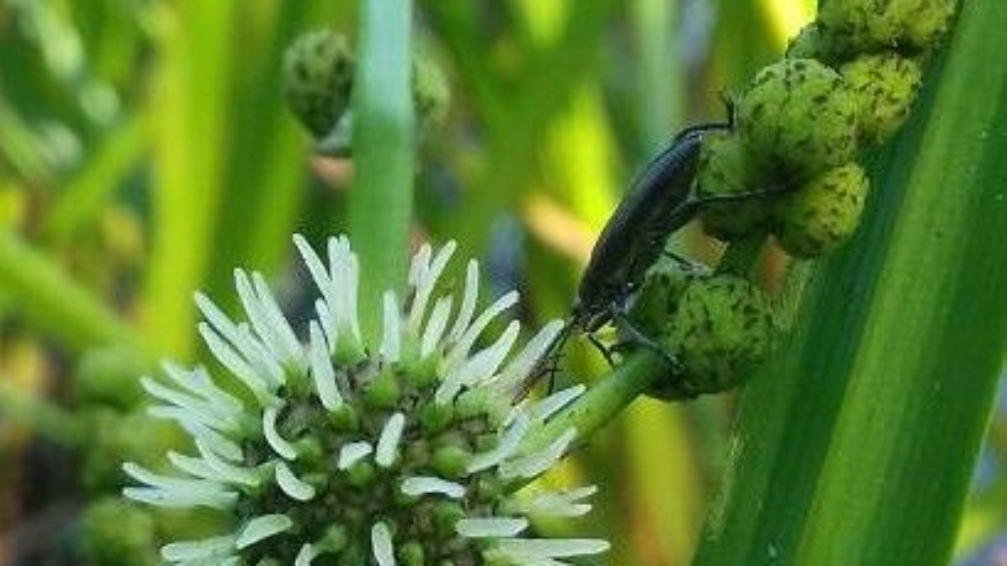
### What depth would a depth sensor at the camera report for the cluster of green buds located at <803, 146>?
0.113 m

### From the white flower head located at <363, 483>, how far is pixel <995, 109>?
0.028 m

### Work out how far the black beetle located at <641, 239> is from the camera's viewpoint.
0.118 m

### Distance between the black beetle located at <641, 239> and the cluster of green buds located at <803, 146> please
0.008 m

